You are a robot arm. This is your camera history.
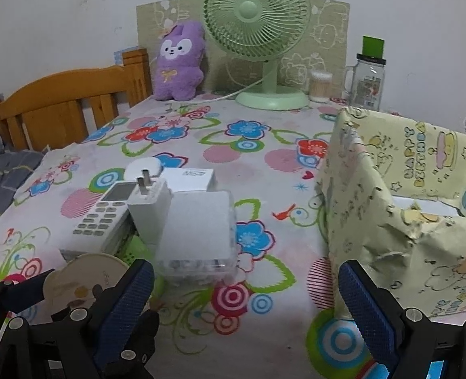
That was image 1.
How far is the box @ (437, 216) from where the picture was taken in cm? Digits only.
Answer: 8.3
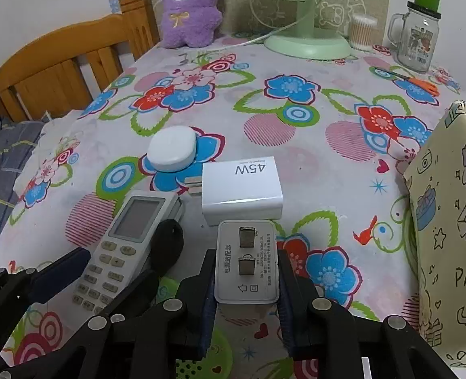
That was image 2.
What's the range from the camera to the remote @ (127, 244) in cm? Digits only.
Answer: 15.0
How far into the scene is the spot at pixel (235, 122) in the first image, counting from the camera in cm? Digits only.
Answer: 44.1
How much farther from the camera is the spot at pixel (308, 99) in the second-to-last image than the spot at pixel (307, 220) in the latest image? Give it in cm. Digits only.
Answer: 39.7
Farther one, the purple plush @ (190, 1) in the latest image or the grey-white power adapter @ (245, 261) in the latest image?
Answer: purple plush
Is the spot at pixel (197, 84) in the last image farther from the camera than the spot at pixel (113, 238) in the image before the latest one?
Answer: Yep
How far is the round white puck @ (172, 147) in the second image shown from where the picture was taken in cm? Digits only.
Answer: 22.2
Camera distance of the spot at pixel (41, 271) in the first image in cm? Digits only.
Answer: 17.4
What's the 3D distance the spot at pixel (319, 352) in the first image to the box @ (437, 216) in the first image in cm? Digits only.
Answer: 10.6
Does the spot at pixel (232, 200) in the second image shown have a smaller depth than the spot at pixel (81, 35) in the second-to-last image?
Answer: Yep
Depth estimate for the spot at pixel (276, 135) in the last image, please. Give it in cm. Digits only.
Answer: 24.1
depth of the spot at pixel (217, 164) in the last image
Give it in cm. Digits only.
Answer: 18.8
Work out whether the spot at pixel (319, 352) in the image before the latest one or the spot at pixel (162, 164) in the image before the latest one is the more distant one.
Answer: spot at pixel (162, 164) in the image before the latest one
